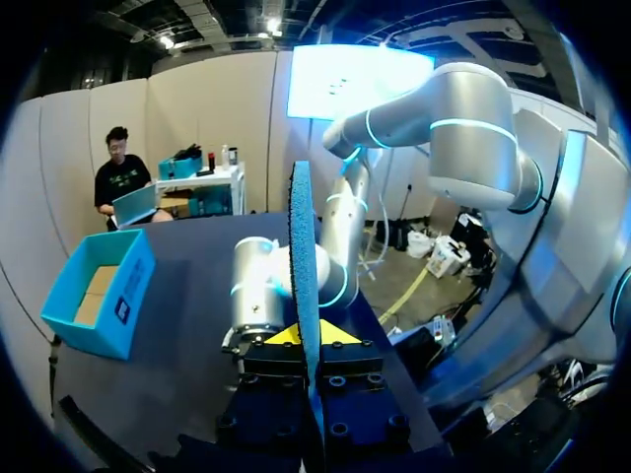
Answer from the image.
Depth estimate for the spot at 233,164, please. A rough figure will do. Roughly 172 cm
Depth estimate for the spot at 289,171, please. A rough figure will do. Roughly 211 cm
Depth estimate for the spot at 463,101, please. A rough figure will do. Roughly 14 cm
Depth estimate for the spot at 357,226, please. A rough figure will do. Roughly 44 cm
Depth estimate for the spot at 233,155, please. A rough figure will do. Roughly 167 cm
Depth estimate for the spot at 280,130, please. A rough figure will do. Roughly 184 cm
